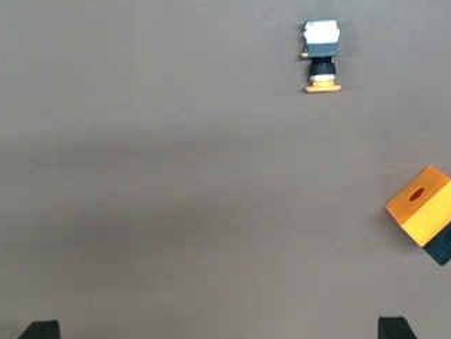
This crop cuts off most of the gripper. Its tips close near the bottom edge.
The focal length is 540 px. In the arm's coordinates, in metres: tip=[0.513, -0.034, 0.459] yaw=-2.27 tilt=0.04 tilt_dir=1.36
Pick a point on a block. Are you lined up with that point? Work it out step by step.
Block: at (436, 215)
Where the gripper would land: (257, 128)
Gap right in the picture ≈ 0.187 m
Gap up in the picture ≈ -0.082 m
Picture right, in the arm's axes = (cos(yaw), sin(yaw)) = (cos(-2.27), sin(-2.27)) = (-0.644, -0.765)
Picture up, in the arm's axes = (-sin(yaw), cos(yaw)) = (0.765, -0.644)
Move = gap right · picture right + gap up · picture up = 0.187 · (-0.644, -0.765) + (-0.082) · (0.765, -0.644) = (-0.183, -0.090) m
Goal = tip + move = (0.513, -0.034) + (-0.183, -0.090) = (0.330, -0.124) m
Distance to move = √((-0.183)² + (-0.090)²) = 0.204 m
Lined up (within 0.02 m)? 0.204 ≥ 0.02, so no
